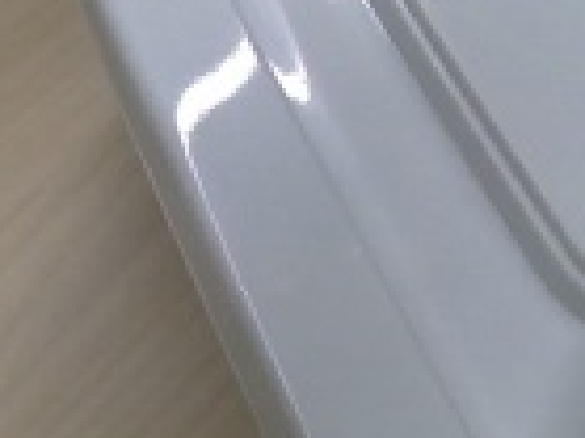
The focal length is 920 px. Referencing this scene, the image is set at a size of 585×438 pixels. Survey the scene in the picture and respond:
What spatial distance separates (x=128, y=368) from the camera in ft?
0.757

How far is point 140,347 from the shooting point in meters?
0.233

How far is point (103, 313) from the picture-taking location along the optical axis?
9.32 inches

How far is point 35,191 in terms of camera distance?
0.824 ft

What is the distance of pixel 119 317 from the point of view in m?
0.236

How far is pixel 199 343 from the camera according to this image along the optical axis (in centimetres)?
23.4

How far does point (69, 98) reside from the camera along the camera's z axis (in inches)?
10.41

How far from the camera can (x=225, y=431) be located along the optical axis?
0.737 ft

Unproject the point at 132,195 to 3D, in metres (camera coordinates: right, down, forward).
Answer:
(-0.045, -0.006, 0.252)

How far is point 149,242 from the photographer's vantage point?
246 mm
